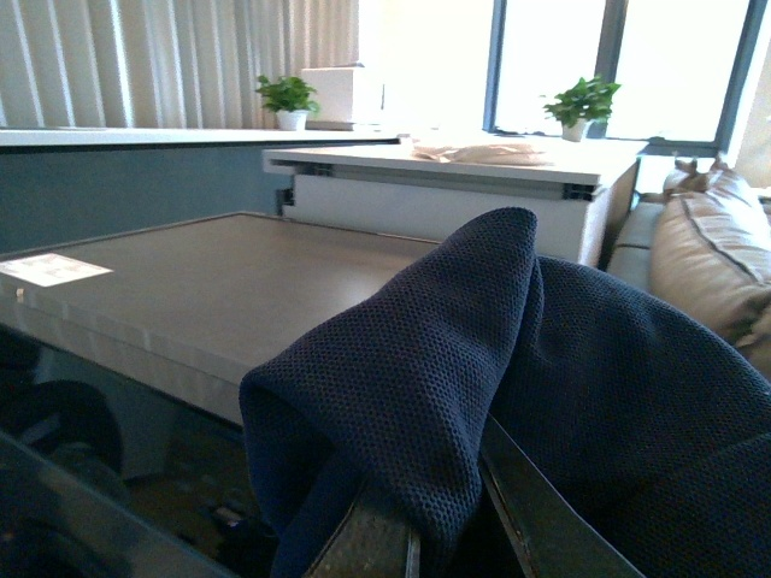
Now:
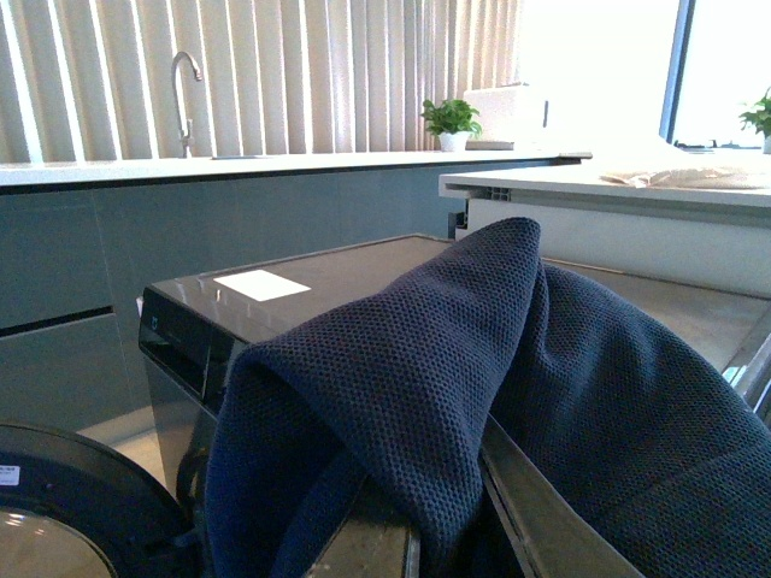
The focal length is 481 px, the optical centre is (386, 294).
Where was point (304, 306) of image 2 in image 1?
[105, 291]
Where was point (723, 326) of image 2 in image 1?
hidden
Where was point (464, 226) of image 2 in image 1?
[291, 203]
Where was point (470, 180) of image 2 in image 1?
[294, 155]
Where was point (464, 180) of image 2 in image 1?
[288, 155]
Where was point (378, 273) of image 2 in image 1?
[195, 252]
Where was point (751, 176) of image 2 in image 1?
[534, 154]
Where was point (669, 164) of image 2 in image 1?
[471, 142]
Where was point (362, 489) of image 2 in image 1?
on the gripper
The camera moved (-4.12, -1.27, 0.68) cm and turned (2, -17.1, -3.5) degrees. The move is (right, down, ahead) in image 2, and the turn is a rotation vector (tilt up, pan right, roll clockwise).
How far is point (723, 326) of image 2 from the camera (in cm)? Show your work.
Match in image 1: hidden, so can't triangulate
Estimated depth ~ 48.2 cm
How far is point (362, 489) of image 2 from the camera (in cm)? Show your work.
Match in image 1: it moves with the camera, so can't triangulate
Estimated depth ~ 6.7 cm
